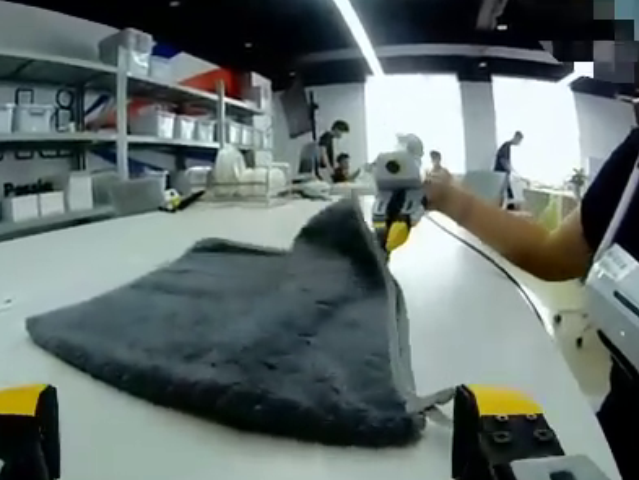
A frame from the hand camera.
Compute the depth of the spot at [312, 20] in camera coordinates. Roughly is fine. approximately 3.9 meters
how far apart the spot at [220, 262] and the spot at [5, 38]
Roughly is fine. approximately 3.0 meters
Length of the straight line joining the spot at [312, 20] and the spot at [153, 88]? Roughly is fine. approximately 2.4 meters
